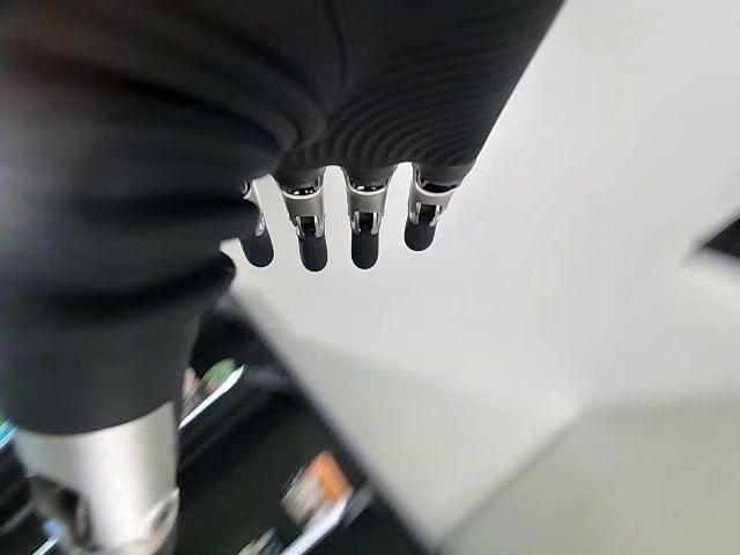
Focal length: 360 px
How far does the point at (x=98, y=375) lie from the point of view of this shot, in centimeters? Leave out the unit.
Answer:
6.1
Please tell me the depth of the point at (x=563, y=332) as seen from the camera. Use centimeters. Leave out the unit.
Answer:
81.5
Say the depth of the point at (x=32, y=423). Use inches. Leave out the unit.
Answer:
2.6
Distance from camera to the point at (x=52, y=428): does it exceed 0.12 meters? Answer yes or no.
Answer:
no
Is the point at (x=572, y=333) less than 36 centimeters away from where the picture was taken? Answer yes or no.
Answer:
no
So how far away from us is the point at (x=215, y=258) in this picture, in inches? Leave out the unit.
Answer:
2.5
